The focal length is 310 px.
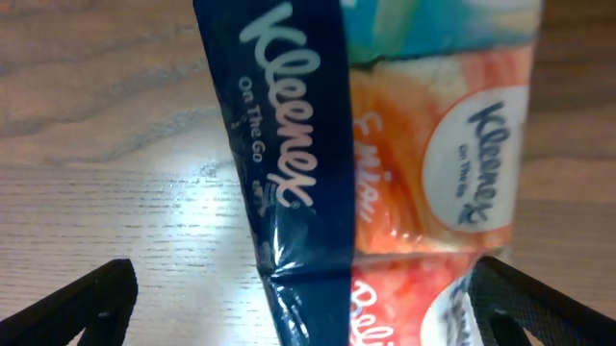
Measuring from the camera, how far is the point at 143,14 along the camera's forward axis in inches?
4.77

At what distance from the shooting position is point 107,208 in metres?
0.157

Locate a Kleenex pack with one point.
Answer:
(290, 163)

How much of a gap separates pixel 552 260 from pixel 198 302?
18.0cm

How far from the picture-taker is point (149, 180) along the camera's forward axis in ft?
0.487

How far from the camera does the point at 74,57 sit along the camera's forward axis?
0.427 feet

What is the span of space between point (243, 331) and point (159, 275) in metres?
0.058

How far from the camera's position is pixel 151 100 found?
0.134m

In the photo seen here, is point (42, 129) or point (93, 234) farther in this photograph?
point (93, 234)

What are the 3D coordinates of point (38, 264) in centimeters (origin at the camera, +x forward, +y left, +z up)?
(17.7, 15.3, -5.3)

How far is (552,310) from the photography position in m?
0.063

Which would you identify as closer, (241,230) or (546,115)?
(546,115)

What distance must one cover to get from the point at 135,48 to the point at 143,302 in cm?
13.9

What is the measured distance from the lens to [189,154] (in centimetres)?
14.1

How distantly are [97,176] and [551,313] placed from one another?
0.580 feet

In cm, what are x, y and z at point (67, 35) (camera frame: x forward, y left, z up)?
(12.7, 9.8, 5.6)

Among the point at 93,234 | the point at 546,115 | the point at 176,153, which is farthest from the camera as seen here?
the point at 93,234

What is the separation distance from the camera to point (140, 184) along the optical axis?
0.150 metres
